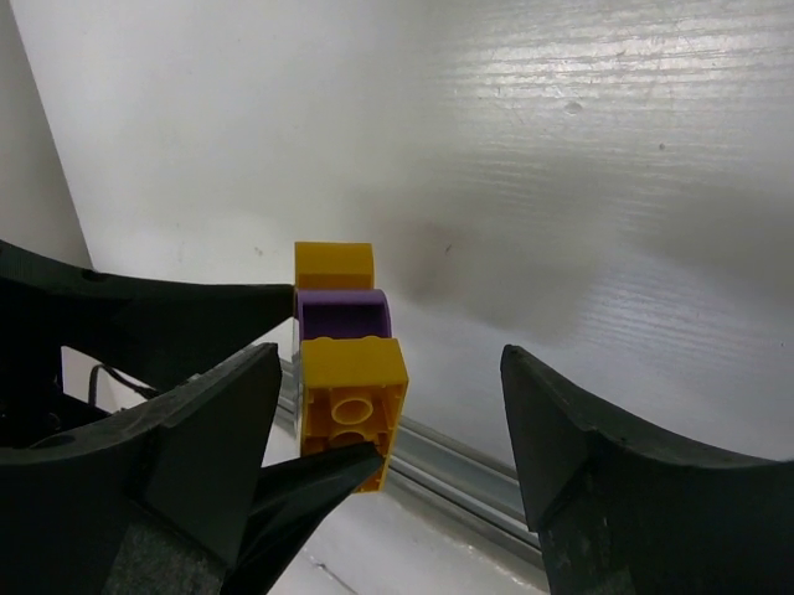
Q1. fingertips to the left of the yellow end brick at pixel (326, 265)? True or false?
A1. False

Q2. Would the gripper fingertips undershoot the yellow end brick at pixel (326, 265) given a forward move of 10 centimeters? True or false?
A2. False

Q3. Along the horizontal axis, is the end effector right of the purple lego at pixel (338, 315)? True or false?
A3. True

